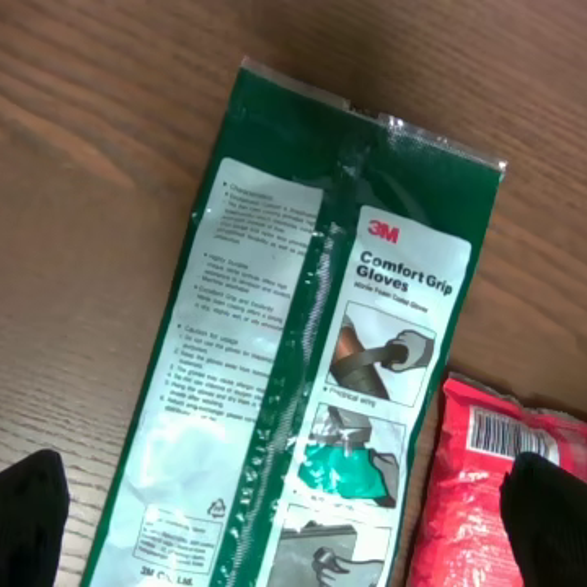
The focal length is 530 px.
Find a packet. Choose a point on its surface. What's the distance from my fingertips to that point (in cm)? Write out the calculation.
Where the fingertips would meet: pixel (275, 482), depth: about 9.5 cm
Packet: pixel (339, 214), depth: about 24.9 cm
Ahead = object depth - fingertip depth = 24.9 - 9.5 = 15.4 cm
Right of the fingertips: about 2.9 cm
Down from the fingertips: about -7.2 cm
Total distance = sqrt(ahead^2 + right^2 + down^2) = sqrt(15.4^2 + 2.9^2 + (-7.2)^2) = 17.2 cm
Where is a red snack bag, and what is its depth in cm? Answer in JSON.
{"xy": [489, 431], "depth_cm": 24.4}
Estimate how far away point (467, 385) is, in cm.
26.2
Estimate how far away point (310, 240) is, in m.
0.245
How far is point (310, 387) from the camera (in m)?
0.240
